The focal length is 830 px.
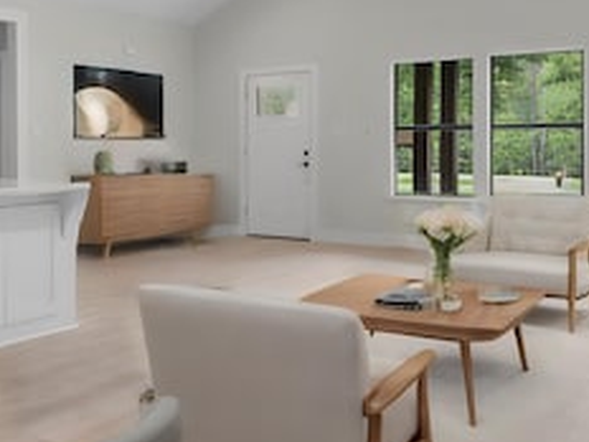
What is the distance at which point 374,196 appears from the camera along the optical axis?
9175mm

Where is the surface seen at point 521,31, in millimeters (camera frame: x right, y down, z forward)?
(2152, -1856, 8293)

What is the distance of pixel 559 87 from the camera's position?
828 centimetres

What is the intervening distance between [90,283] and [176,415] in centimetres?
568

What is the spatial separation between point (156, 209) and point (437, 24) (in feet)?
11.5

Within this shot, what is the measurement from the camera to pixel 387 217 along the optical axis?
914 cm

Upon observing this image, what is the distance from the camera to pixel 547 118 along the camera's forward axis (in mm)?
8374

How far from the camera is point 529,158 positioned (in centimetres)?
852

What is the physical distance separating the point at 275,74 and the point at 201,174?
57.3 inches

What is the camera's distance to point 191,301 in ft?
7.84

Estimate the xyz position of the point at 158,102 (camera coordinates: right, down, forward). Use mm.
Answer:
(-1614, -1398, 9558)

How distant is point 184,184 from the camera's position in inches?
356

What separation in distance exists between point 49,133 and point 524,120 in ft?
15.5

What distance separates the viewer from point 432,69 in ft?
29.0

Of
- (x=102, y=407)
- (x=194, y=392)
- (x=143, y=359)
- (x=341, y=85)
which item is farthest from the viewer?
(x=341, y=85)

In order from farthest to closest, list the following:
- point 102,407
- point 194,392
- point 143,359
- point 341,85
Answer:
point 341,85
point 143,359
point 102,407
point 194,392

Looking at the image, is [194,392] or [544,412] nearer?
[194,392]

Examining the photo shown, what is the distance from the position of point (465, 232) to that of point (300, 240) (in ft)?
18.3

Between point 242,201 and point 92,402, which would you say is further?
point 242,201

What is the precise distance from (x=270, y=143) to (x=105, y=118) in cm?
202

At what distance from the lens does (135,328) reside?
5025mm

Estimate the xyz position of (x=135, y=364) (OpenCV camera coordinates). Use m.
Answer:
(-0.83, 0.73, 4.29)
